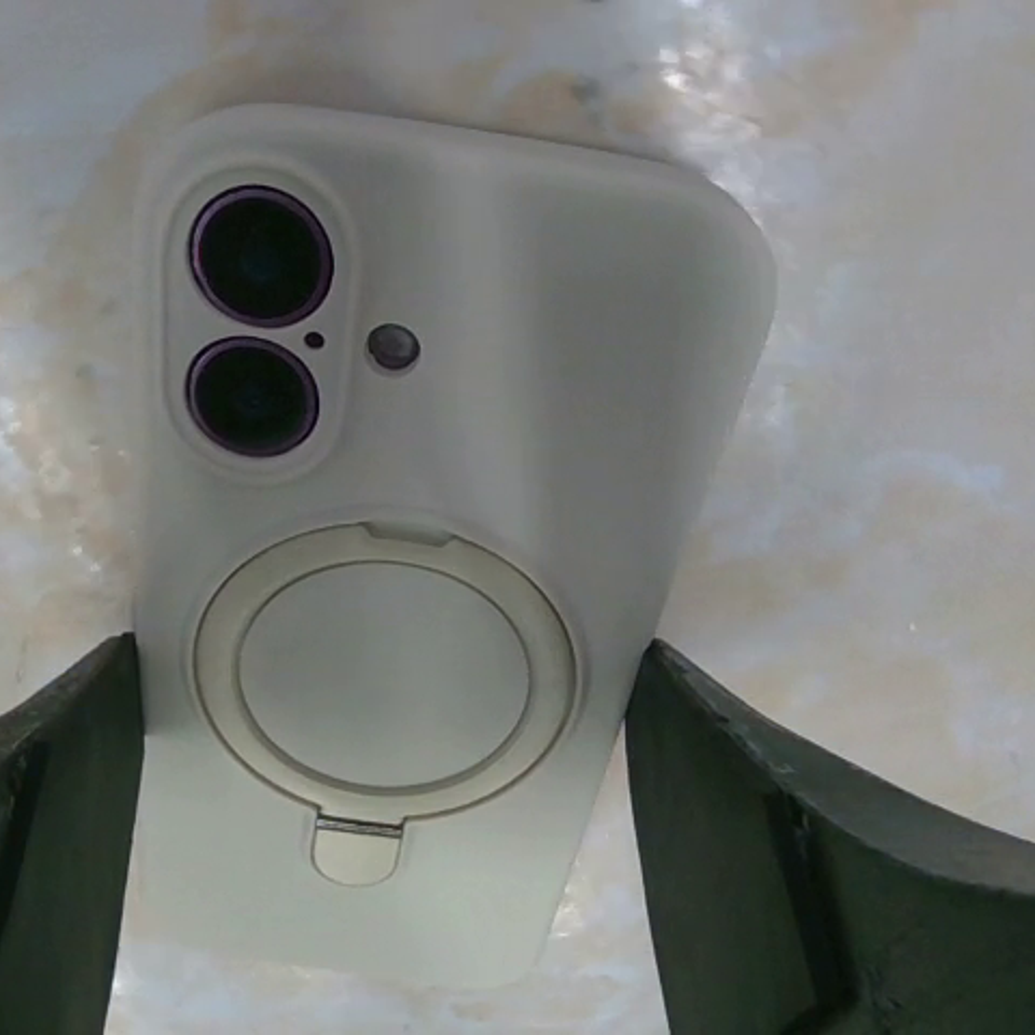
Check whether the width of the phone @ (460, 307) is under 30 millimeters. -> No.
